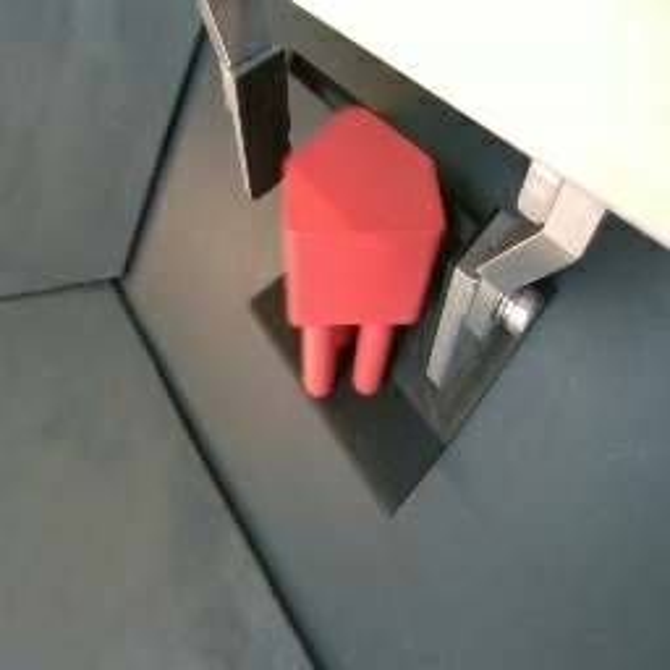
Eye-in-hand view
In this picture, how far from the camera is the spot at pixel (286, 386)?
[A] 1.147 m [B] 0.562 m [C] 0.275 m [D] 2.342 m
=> C
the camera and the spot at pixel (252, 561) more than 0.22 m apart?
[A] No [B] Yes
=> B
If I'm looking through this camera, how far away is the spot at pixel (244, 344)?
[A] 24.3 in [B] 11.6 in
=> B
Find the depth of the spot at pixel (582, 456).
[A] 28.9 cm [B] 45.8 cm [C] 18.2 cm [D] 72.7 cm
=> C
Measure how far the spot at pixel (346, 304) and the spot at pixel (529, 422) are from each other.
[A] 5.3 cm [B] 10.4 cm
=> B
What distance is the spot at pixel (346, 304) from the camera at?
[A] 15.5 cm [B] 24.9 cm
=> A
